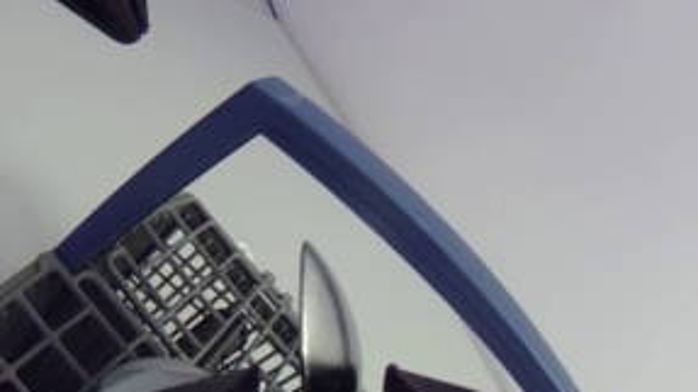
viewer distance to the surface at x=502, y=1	0.751 meters
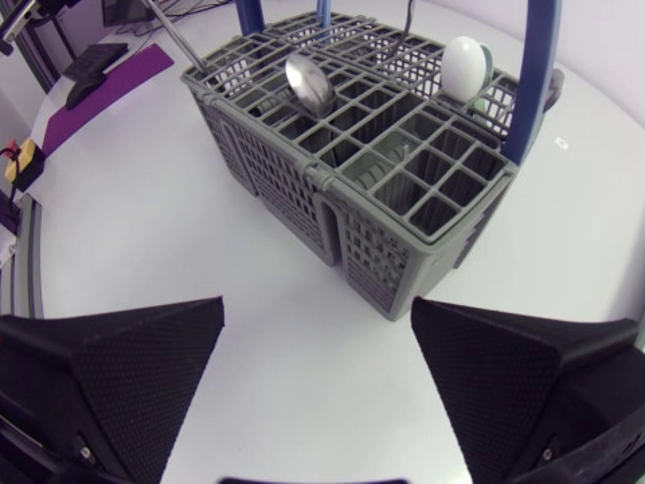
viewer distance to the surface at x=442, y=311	0.083 meters
